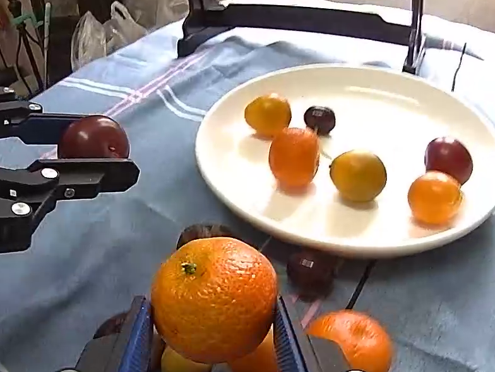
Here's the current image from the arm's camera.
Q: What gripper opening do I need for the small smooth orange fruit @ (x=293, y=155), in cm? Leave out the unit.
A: 3.6
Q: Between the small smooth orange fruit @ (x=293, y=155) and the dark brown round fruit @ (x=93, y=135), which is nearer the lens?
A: dark brown round fruit
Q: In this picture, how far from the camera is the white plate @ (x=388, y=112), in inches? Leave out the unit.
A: 13.6
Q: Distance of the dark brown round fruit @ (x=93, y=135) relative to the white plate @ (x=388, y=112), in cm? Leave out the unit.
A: 28.7
